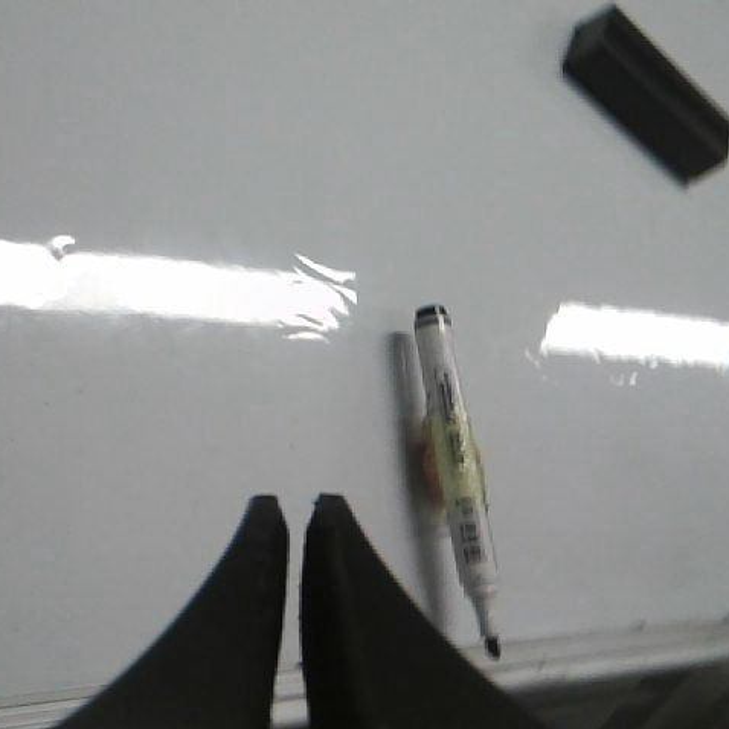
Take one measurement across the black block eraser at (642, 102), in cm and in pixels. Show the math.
Real size ≈ 5.0 cm
Edges: (618, 128), (678, 67)
Apparent size = √((678 - 618)² + (128 - 67)²) = 86 px
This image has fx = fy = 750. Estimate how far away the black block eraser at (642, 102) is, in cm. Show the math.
Distance from the camera = focal length × real size / apparent size = 750 × 5.0 / 86 = 43.6 cm
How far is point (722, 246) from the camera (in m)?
0.47
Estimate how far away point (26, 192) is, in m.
0.26
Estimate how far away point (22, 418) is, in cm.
23.2
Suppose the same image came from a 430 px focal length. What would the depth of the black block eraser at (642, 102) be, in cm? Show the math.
Distance from the camera = focal length × real size / apparent size = 430 × 5.0 / 86 = 25.0 cm
